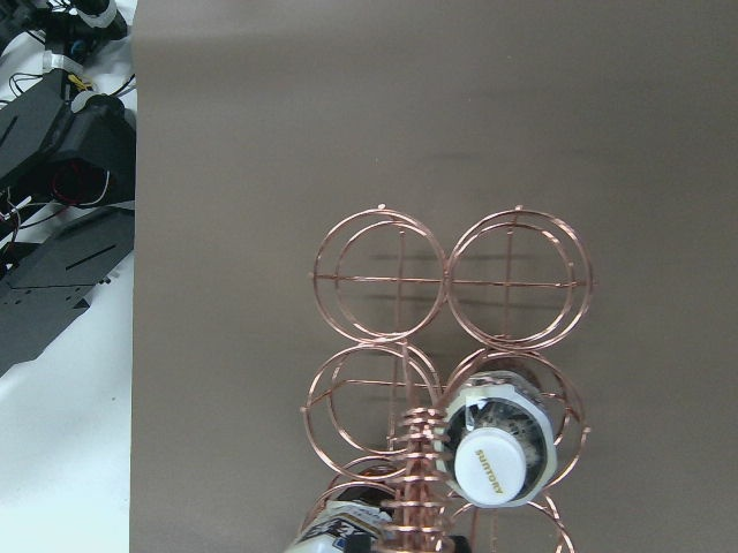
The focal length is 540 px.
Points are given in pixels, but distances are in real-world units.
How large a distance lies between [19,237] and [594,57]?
640 millimetres

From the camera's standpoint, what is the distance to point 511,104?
0.461 meters

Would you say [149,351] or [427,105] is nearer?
[427,105]

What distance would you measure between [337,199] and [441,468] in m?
0.264

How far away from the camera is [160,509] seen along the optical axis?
20.28 inches

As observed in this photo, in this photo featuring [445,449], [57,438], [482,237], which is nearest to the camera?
[445,449]

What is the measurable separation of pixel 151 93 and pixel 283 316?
0.247 m

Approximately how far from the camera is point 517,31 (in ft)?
1.507

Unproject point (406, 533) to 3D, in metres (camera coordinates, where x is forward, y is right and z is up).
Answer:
(0.285, 0.020, -0.135)

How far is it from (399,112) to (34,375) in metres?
0.532

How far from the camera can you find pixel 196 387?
508mm

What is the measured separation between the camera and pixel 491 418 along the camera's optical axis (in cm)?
30.5

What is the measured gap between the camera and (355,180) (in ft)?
1.582

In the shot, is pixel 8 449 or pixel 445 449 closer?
pixel 445 449

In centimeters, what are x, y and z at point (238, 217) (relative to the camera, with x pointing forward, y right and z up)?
(50.0, -12.2, 5.8)

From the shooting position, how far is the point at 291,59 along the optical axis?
1.607 feet

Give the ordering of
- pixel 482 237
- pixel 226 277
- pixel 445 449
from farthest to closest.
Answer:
pixel 226 277 → pixel 482 237 → pixel 445 449

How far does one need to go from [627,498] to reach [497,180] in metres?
0.291

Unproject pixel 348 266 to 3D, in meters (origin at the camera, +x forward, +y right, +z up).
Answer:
(0.485, -0.019, 0.012)

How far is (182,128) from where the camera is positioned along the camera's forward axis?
50.6 cm

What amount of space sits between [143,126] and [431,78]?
27.5 centimetres

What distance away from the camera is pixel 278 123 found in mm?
492

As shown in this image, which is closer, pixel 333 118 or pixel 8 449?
pixel 333 118
